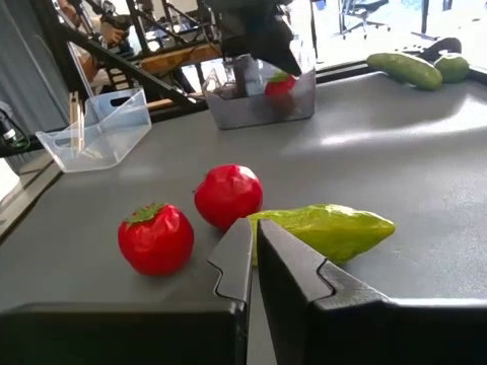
Should someone behind the camera, looking the same way, grab the cucumber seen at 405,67 with their right or left hand if they want to reach across their body? Answer: left
Suppose a bug flipped the camera feed horizontally. Would the tomato seen at 154,232 then show up to the right or left of the cucumber? Answer: right
For which would a laser rangefinder at the camera measure a longer light flight time: the tomato seen at 154,232 or the cucumber? Answer: the cucumber
